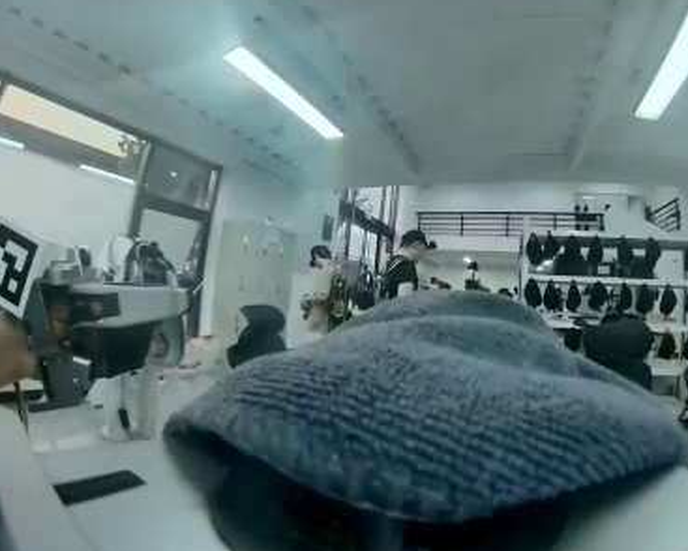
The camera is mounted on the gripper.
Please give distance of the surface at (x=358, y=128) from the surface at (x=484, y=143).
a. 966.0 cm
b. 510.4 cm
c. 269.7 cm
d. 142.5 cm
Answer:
d
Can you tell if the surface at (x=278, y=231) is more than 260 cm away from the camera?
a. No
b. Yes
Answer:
b
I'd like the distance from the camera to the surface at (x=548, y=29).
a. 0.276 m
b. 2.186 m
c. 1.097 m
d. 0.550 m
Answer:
c
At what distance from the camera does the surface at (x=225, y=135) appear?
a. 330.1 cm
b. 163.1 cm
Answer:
a
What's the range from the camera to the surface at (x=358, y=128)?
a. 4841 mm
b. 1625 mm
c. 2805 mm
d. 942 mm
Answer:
c
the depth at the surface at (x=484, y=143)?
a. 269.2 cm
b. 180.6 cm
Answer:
a
